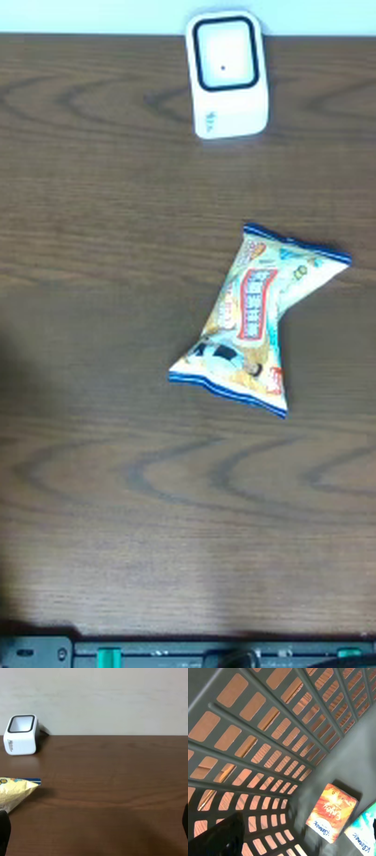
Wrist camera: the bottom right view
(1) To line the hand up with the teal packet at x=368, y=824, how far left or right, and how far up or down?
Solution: 84 mm to the right, 106 mm down.
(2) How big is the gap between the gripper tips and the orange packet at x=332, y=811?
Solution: 166 mm.
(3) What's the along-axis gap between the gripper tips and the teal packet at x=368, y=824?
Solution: 99 mm.
